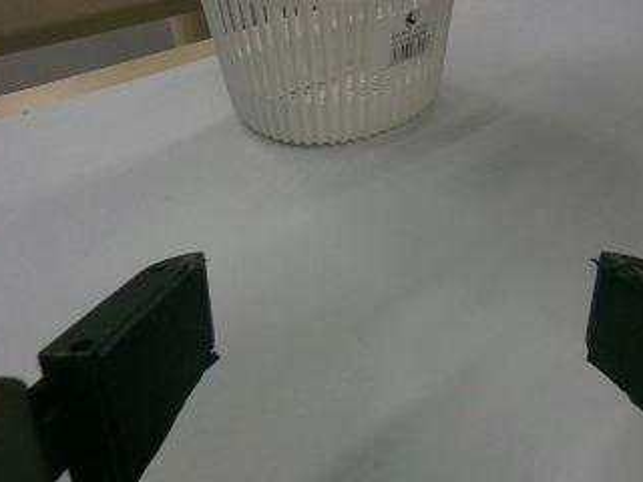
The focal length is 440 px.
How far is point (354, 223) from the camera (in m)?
0.23
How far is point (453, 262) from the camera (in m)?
0.21
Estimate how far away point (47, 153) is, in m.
0.28
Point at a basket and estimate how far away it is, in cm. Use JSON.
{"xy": [328, 65], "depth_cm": 23.5}
